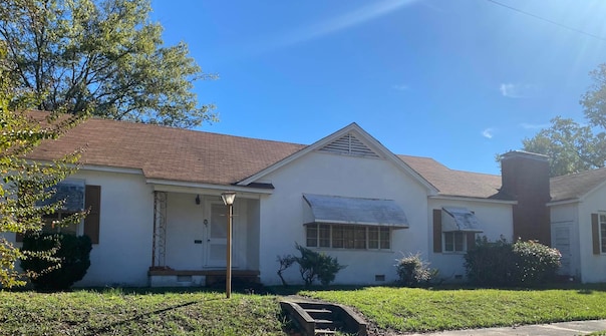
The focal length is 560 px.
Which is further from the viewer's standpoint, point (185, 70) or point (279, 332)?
point (185, 70)

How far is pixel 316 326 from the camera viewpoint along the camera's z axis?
1110cm

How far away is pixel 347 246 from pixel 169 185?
616 cm

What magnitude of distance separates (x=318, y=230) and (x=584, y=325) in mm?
7801

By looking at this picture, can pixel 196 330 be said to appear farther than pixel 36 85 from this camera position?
No

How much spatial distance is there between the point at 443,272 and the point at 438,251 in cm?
79

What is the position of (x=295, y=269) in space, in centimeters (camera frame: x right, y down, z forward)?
(-23, 304, 1674)

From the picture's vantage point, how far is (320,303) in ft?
40.2

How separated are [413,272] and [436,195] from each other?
349 cm

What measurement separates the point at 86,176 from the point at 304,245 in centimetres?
661

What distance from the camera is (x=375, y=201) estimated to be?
18.2m

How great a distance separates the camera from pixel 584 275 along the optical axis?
2062 centimetres

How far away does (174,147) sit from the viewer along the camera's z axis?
58.7ft

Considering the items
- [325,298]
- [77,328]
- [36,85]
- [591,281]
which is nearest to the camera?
[77,328]

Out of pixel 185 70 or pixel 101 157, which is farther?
pixel 185 70

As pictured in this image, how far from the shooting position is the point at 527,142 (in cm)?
4442

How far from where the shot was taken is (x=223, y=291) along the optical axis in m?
13.6

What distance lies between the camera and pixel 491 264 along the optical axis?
18331 mm

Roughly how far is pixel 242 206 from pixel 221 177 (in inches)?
61.2

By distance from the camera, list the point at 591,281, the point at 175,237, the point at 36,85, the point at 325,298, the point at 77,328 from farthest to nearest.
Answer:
the point at 36,85 > the point at 591,281 > the point at 175,237 > the point at 325,298 > the point at 77,328

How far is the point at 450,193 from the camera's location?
20.4 meters

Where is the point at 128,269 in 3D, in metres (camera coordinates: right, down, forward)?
(-4.65, 2.71, 14.86)

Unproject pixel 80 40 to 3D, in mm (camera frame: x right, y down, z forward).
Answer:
(-10853, -6221, 27195)
